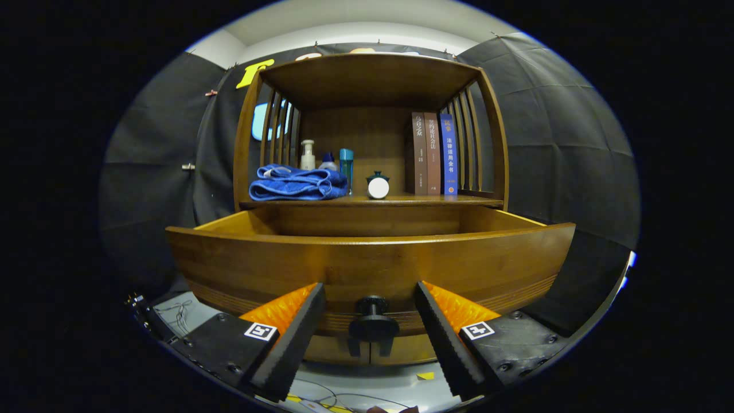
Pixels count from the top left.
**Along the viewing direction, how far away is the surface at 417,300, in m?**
Approximately 0.138 m.

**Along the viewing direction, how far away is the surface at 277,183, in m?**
Approximately 0.314 m.

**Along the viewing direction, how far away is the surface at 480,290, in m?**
Approximately 0.147 m.

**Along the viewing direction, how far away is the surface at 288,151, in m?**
Approximately 0.519 m.

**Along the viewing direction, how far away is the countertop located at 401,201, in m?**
Approximately 0.303 m.

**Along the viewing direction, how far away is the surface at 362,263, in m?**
Approximately 0.137 m.

